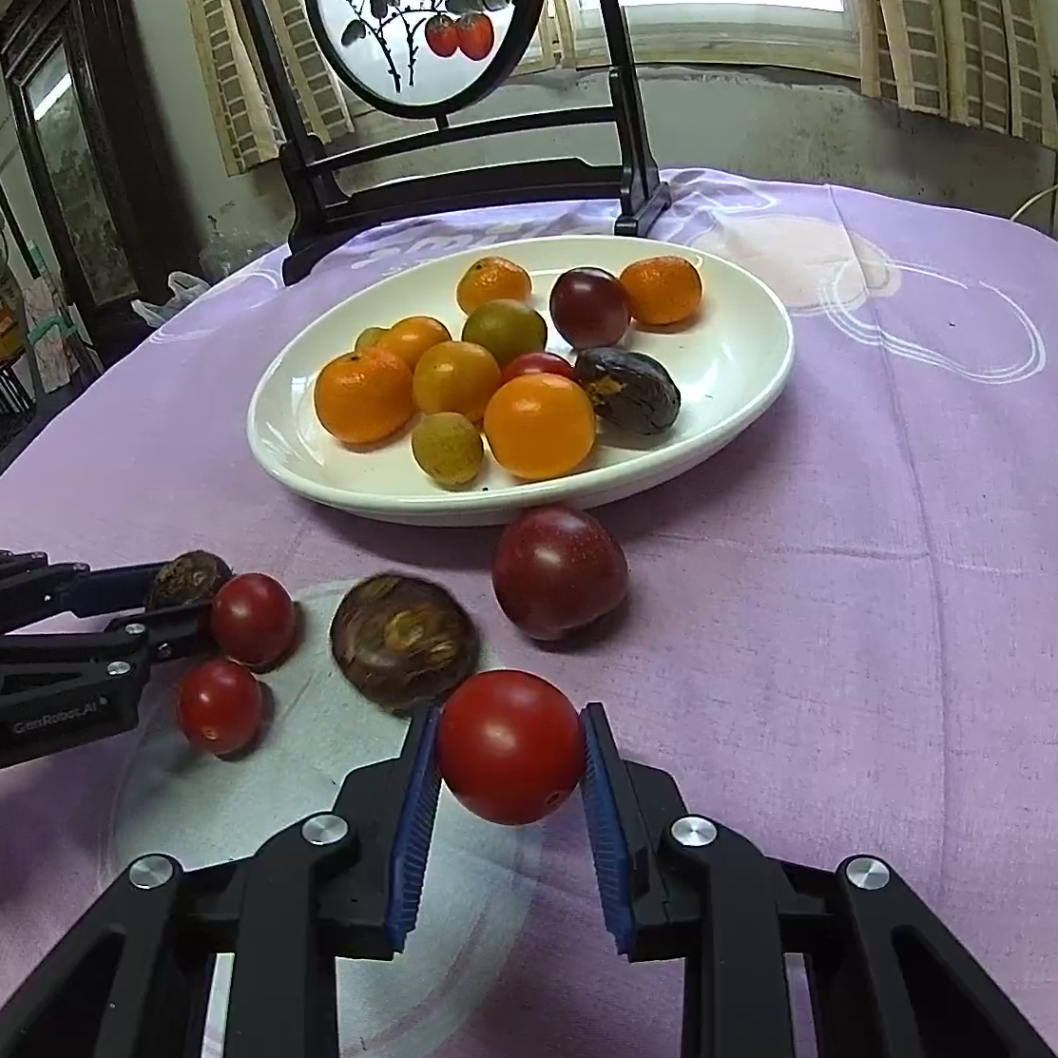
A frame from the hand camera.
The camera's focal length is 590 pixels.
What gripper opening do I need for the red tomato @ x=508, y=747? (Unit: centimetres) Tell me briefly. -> The real-world width of the red tomato @ x=508, y=747 is close to 2.8 centimeters.
